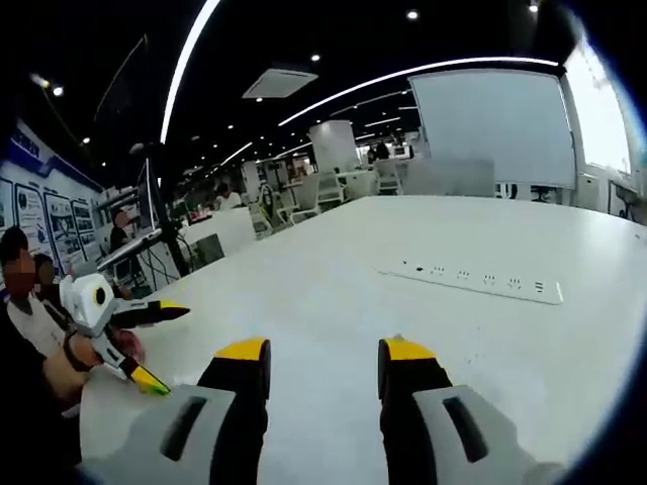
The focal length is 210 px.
Let me know the depth of the point at x=168, y=103. Answer in cm.
186.9cm

Where along the depth axis is the point at x=279, y=279, counting from the camera, in cm?
39.3cm

Estimate how far from the lens the point at x=337, y=198 is. Answer in cm.
342.3cm

Camera-wise, the point at x=324, y=368 or the point at x=239, y=306, which is closer?
The point at x=324, y=368

How far from the camera would you say the point at x=238, y=331 is, in cm?
26.2cm

Camera-to-point at x=471, y=251 range, in cm?
31.5cm

How far apart are the point at x=239, y=306 and the point at x=324, y=368 in real space, point to point, in cm?
20.1cm

